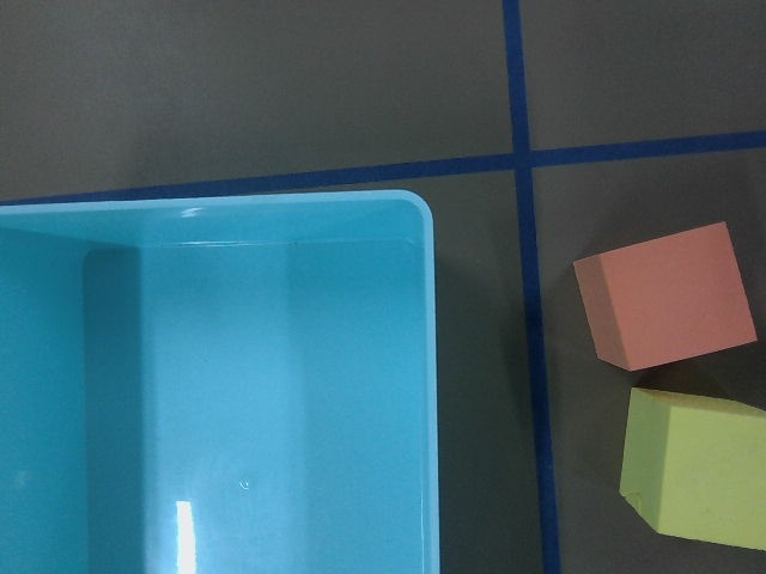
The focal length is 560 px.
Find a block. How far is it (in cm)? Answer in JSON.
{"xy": [666, 299], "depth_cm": 27.8}
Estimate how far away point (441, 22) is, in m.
0.347
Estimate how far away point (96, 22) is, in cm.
37.1
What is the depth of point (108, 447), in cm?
36.5
